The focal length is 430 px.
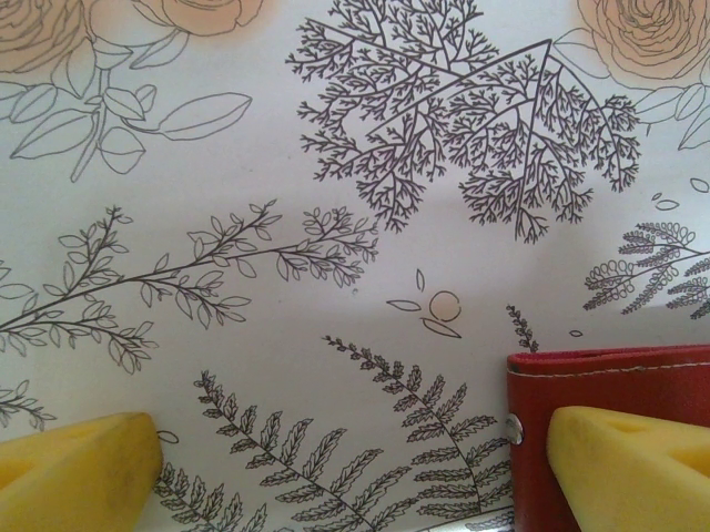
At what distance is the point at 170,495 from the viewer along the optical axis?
0.309 feet

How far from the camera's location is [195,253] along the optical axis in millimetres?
94

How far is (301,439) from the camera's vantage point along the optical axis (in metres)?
0.097

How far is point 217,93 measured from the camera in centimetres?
9.3

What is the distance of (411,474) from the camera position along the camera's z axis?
100mm

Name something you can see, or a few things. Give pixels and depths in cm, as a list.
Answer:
- metal snap (514,422): 9.8 cm

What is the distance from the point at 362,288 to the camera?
98 millimetres

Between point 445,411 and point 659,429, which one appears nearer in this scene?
point 659,429

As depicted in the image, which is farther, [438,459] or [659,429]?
[438,459]

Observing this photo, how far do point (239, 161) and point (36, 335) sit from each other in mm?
56

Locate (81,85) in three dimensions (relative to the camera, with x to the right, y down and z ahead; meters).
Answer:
(-0.059, -0.038, 0.090)

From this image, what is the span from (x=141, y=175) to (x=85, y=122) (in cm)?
1.6

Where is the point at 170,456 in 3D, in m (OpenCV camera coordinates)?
(-0.041, 0.042, 0.094)

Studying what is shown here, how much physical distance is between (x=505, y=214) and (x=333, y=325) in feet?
0.157

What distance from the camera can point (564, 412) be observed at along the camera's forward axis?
0.092 meters

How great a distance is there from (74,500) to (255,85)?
3.27 inches

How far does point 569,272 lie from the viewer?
0.340ft
